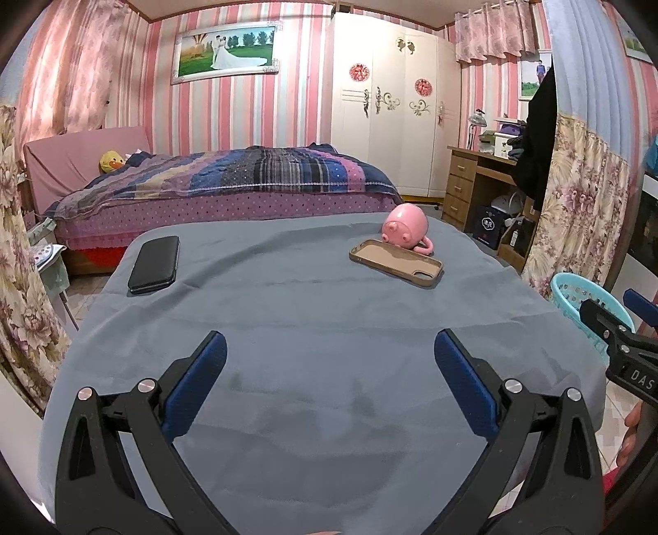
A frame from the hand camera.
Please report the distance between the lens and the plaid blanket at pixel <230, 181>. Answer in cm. Roughly 107.3 centimeters.
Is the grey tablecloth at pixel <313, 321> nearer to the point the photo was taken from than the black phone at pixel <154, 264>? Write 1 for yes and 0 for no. 1
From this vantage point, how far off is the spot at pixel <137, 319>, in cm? Roughly 24.0 centimeters.
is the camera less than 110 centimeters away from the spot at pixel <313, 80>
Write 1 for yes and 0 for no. 0
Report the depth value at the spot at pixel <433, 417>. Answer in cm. Roughly 17.3 centimeters.
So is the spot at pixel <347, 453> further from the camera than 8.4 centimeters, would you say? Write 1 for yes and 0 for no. 1
